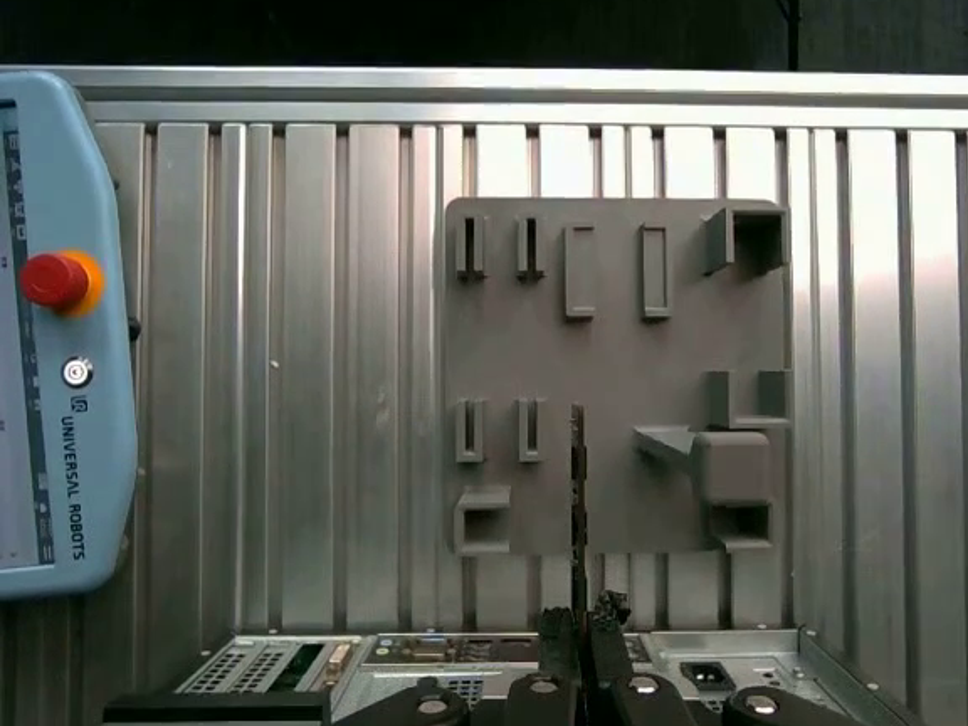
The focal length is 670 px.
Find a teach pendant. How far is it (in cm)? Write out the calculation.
Position in the image: (52, 368)
Edges: (68, 86), (68, 592)
Span in pixels = 592 - 86 = 506 px
Actual span: about 28.4 cm
Distance = focal length * actual span / span in pixels = 670 * 28.4 / 506 = 37.6 cm
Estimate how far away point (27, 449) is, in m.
0.37
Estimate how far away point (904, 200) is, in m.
0.43
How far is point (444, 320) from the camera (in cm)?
40.9
